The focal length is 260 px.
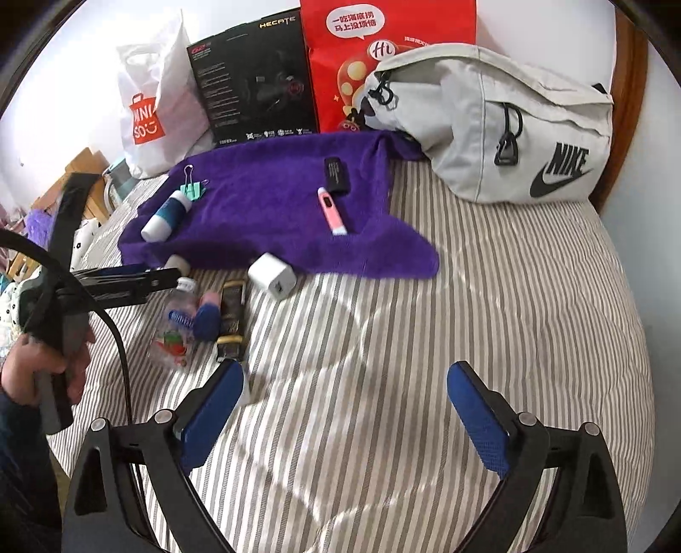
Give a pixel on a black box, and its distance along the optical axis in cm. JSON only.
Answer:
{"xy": [255, 81], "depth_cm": 29.7}

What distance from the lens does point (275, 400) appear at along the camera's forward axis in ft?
0.56

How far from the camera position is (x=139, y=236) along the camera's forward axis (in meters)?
0.27

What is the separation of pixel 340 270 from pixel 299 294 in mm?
40

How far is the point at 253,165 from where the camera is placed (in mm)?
341

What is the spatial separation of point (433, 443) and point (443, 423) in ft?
0.05

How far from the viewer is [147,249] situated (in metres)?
0.23

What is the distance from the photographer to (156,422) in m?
0.06

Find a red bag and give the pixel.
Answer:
(382, 55)

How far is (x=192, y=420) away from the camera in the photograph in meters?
0.07

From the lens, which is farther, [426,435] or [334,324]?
[334,324]

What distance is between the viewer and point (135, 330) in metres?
0.21

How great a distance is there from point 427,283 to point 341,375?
4.09 inches

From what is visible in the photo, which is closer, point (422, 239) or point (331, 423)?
point (331, 423)

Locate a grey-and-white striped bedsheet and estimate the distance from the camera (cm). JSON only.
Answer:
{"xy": [489, 307], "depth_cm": 19.5}

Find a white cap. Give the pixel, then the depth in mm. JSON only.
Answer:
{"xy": [187, 285], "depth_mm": 205}

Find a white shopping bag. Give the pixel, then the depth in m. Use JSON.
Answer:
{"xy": [155, 107], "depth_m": 0.269}

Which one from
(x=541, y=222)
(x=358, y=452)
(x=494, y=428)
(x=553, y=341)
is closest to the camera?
(x=494, y=428)

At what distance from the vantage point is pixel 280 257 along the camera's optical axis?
0.714 ft

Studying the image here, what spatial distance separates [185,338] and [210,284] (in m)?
0.07

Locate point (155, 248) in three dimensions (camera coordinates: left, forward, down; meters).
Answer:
(0.207, 0.228, -0.045)

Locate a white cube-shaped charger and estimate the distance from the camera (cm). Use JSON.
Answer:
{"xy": [272, 276], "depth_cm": 20.0}

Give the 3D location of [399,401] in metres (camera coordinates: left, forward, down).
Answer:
(-0.036, 0.163, 0.075)
